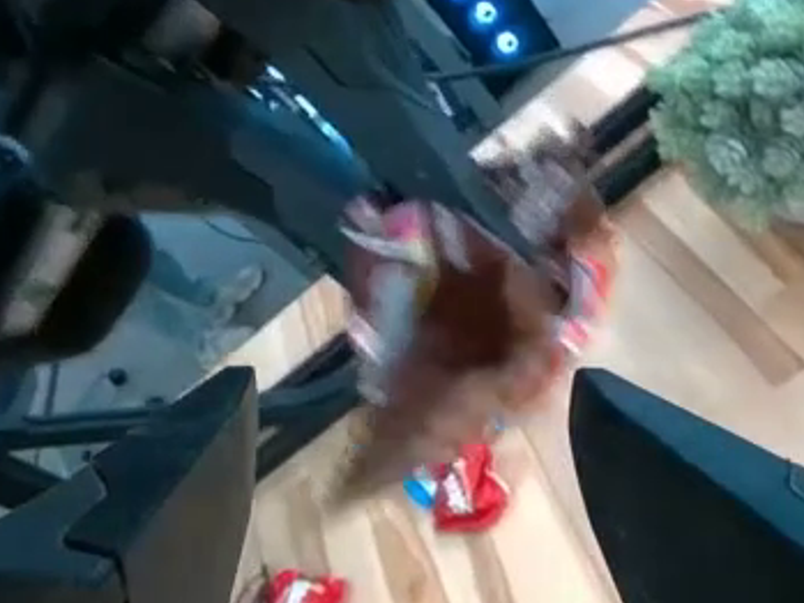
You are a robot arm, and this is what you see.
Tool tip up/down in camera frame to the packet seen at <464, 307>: up
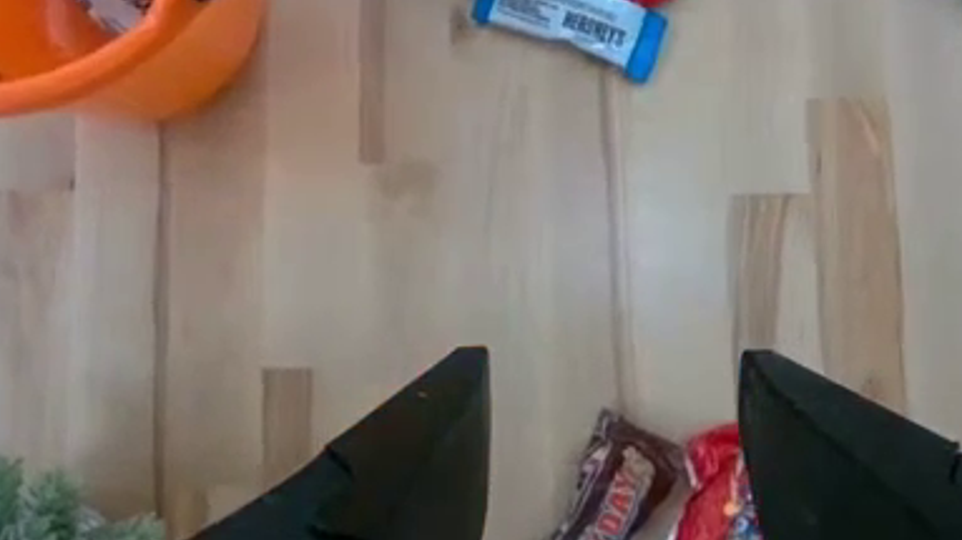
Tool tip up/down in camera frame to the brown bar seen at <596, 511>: down
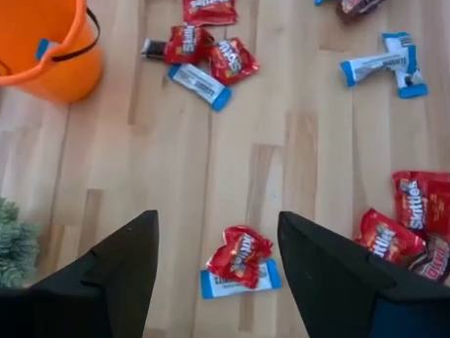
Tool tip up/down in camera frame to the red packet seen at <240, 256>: down
